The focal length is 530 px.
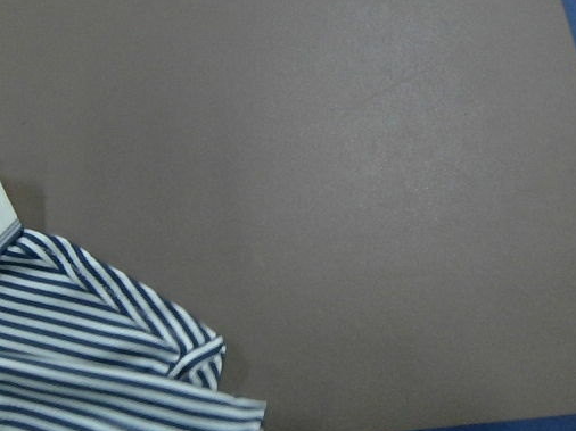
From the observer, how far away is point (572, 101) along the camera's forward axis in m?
0.285

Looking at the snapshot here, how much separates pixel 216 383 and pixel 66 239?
110 mm

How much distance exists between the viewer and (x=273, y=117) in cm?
29.7

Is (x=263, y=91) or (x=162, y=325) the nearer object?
(x=162, y=325)

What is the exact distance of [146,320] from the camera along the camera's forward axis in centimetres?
25.8

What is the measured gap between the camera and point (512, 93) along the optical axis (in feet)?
0.949

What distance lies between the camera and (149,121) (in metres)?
0.302

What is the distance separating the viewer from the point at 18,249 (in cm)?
27.5

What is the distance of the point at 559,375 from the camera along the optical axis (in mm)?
237

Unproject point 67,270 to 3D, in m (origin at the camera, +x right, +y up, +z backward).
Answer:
(-0.110, -0.027, -0.269)

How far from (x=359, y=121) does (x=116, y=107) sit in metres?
0.139

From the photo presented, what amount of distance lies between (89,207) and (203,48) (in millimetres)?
115

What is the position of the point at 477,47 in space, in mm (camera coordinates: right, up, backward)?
(110, 98, -301)

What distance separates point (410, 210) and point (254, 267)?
86mm

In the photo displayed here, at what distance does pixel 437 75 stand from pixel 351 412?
0.188m

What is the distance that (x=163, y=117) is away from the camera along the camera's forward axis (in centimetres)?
30.2

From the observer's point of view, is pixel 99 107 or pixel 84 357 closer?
pixel 84 357

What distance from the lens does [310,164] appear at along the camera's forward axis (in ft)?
0.934

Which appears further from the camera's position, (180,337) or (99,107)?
(99,107)

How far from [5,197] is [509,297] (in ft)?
0.864

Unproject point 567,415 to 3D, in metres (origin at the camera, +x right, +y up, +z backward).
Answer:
(0.126, -0.090, -0.231)
